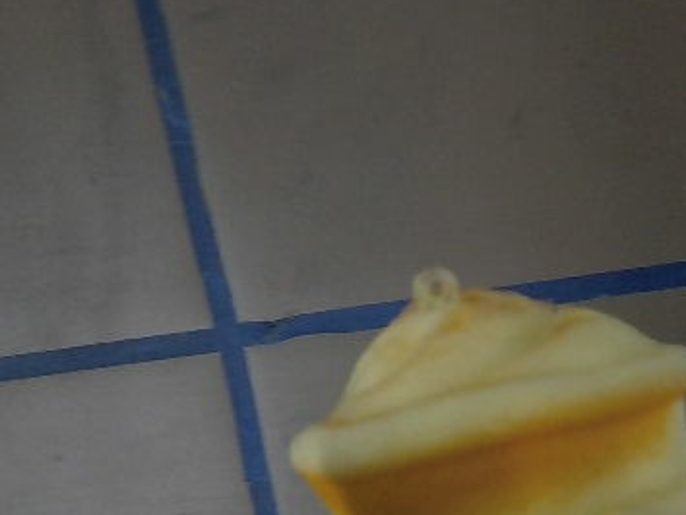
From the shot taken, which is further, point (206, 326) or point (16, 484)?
point (16, 484)

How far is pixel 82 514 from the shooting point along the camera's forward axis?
38.8 cm

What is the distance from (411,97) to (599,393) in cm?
23.2

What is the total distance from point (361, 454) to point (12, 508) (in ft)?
1.040

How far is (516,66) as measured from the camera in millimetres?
328

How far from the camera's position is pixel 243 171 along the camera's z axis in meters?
0.350

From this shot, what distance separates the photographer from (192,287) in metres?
0.361

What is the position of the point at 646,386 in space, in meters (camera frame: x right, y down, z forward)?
(0.041, 0.017, 0.117)

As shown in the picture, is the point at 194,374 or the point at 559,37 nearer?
the point at 559,37

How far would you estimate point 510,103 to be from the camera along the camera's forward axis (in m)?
0.330

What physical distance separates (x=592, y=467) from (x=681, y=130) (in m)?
0.238

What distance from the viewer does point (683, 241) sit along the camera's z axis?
331 millimetres

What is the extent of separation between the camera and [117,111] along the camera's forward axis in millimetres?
352

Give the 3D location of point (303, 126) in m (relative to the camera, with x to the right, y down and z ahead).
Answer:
(-0.014, -0.048, 0.343)

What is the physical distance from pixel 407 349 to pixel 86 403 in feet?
0.911

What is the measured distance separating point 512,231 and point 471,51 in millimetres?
68

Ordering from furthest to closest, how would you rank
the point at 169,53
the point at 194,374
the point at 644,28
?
the point at 194,374
the point at 169,53
the point at 644,28

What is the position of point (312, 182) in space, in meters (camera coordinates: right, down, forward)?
(-0.011, -0.028, 0.347)

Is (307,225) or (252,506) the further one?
(252,506)

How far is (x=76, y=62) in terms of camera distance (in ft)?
1.150

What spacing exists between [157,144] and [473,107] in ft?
0.391

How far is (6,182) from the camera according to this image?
0.363m

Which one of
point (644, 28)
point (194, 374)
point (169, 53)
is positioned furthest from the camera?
point (194, 374)
